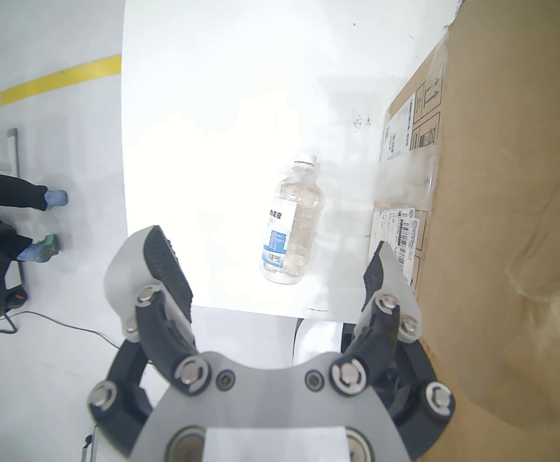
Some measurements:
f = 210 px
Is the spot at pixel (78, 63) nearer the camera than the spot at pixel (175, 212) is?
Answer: no
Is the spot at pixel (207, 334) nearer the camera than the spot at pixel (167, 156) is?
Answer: no
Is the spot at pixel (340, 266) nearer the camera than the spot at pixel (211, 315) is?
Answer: yes
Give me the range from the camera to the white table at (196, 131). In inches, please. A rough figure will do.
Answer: about 13 in
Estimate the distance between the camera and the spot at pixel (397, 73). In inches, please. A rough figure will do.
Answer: about 11 in
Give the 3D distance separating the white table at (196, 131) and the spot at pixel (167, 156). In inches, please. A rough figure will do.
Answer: about 3 in
